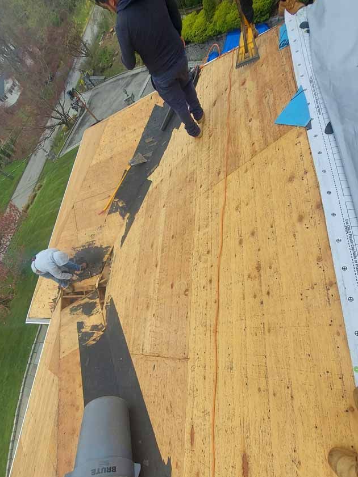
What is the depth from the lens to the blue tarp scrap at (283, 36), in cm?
305.7
